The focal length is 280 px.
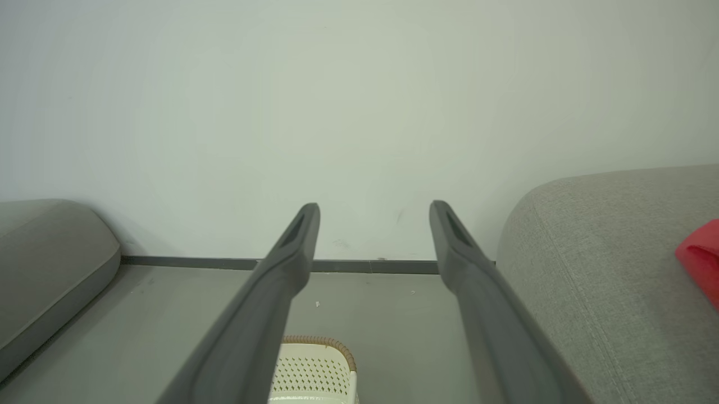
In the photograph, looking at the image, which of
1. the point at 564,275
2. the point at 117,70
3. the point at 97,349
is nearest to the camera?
the point at 564,275

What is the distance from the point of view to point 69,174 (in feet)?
2.778

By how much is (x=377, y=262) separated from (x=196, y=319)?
1.681ft

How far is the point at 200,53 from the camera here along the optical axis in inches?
21.19

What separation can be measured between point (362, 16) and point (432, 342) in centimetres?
61.4

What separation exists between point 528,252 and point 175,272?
1.041 metres

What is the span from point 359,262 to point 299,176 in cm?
28.2

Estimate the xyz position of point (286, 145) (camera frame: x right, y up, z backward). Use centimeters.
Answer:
(-15.8, 11.9, -60.9)

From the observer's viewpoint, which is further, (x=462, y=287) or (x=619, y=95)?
(x=619, y=95)

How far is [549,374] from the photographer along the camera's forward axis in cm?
5.1

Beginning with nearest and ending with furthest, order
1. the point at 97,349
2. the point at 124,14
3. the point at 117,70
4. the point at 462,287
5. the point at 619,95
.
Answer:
the point at 462,287
the point at 619,95
the point at 124,14
the point at 117,70
the point at 97,349

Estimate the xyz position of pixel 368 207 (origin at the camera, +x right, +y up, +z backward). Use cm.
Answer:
(2.1, -1.8, -65.0)

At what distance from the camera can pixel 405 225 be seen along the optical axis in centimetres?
65.2

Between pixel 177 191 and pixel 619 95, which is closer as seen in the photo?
pixel 619 95

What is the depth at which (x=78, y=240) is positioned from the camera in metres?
0.821

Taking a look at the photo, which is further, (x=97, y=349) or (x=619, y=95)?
(x=97, y=349)

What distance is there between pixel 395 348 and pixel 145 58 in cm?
79.7

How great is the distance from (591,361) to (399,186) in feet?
1.398

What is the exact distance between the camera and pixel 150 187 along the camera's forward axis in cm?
78.9

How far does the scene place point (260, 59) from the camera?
20.47 inches

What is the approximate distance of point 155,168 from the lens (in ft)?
2.437

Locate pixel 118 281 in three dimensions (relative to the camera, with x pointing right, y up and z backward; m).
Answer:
(-0.843, -0.286, -0.957)

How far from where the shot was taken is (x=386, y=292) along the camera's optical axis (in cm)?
70.2
